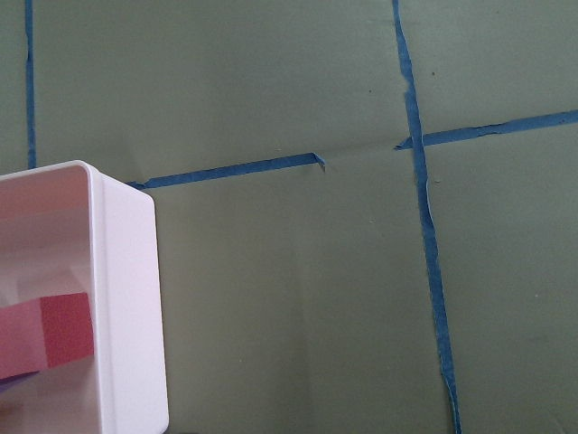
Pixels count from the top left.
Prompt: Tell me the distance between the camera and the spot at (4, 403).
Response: Looks like 16.8 inches.

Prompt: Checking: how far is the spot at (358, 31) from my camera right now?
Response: The camera is 15.1 inches from the spot at (358, 31).

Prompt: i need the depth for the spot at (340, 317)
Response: About 14.2 inches from the camera.

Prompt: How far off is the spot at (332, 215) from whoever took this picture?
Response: It's about 14.6 inches away.

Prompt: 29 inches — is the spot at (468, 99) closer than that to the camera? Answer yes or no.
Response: Yes

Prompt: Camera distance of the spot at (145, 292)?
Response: The spot at (145, 292) sits about 14.6 inches away.

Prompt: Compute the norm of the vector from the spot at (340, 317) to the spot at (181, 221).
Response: Approximately 6.9 inches.

